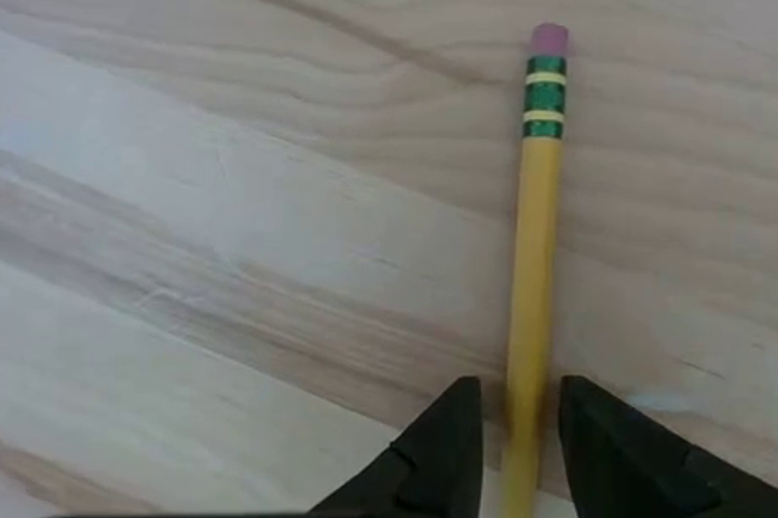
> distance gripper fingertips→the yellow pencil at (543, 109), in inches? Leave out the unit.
2.1
